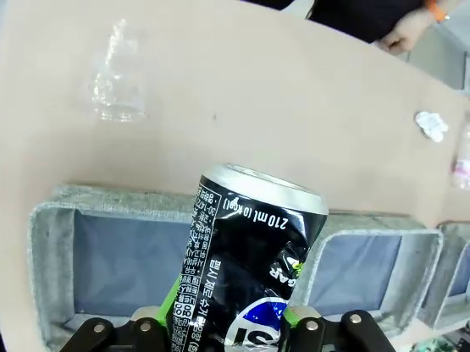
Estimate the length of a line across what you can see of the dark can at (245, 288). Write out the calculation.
True span: about 4.1 cm
Edge pixels: (182, 268), (286, 301)
Apparent span = sqrt((286 - 182)^2 + (301 - 268)^2) = 109 px
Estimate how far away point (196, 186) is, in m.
0.411
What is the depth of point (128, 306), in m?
0.434
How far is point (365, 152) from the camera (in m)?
0.439
